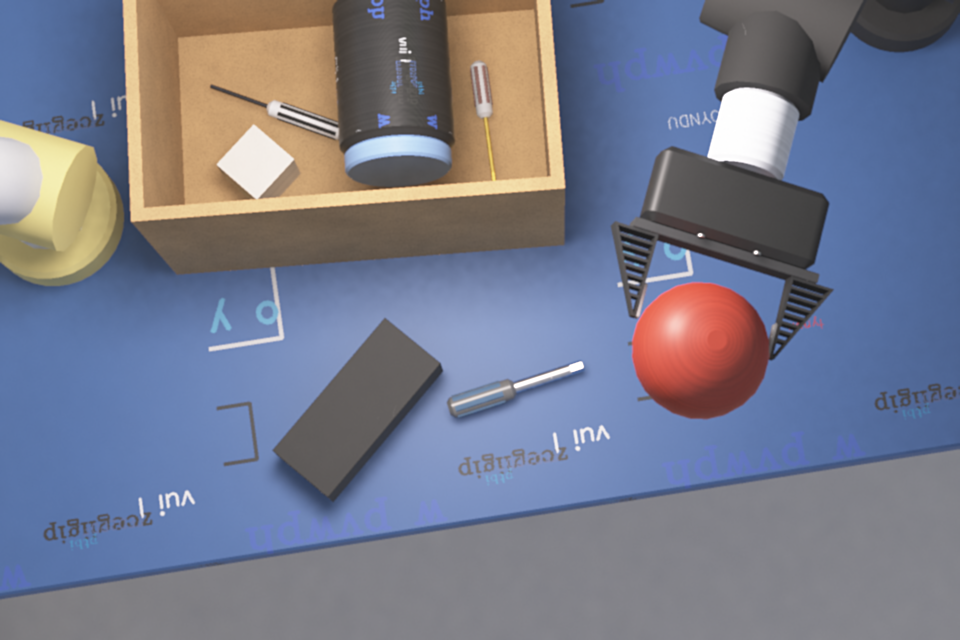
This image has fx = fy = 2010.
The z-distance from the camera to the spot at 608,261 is 1.54 metres.
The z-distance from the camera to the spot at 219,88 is 1.57 metres.
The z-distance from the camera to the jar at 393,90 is 1.42 metres.
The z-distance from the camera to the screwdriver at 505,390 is 1.51 metres.
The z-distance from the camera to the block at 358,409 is 1.49 metres.
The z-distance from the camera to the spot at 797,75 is 1.16 metres.
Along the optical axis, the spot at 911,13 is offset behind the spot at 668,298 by 0.41 metres.
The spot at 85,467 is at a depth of 1.52 metres.
